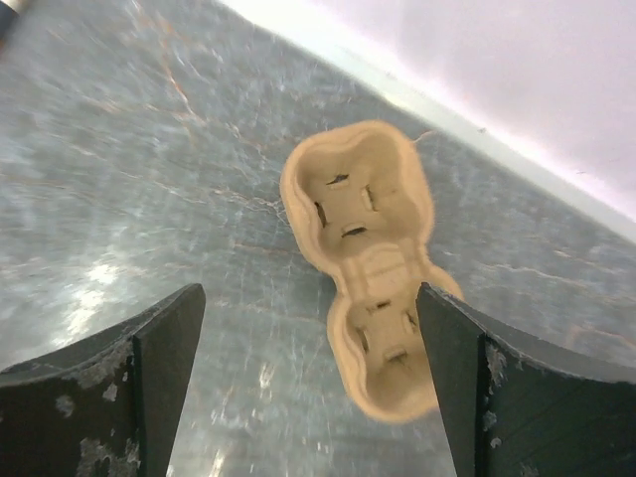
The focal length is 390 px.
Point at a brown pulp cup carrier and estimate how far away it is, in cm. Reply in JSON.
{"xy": [354, 188], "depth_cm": 31.9}
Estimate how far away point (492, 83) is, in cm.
32.2
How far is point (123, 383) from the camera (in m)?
0.086
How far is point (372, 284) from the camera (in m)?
0.277
